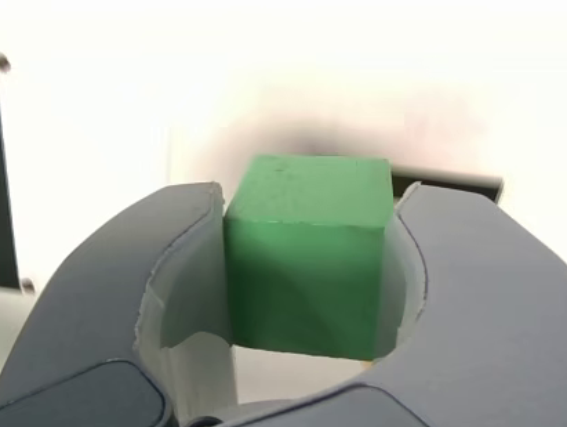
the spot at pixel [490, 116] camera distance (cm):
28.2
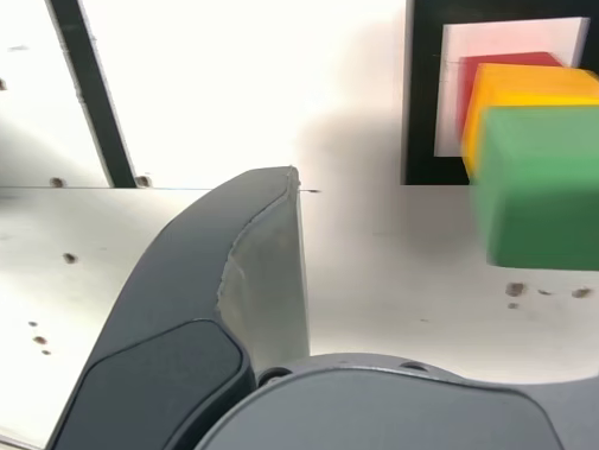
the green cube at [558, 184] camera distance (cm):
12.9
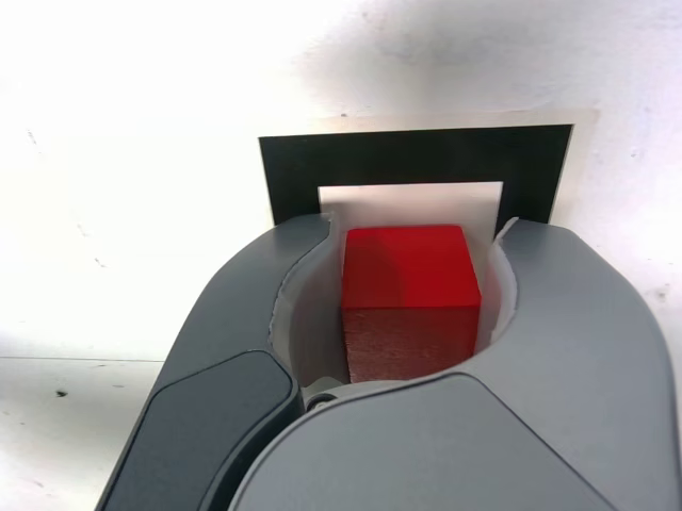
the red cube at [410, 298] camera distance (cm):
12.3
